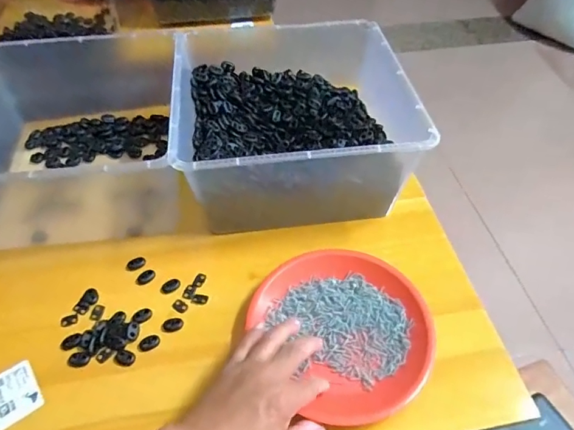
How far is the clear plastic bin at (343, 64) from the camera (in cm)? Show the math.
Endpoints: (169, 133), (439, 133)
Physical size: about 37.6 cm
Size in pixels = 439 - 169 = 270 px
Focal length: about 450 px
Distance from the camera = focal length * physical size / size in pixels = 450 * 37.6 / 270 = 62.7 cm
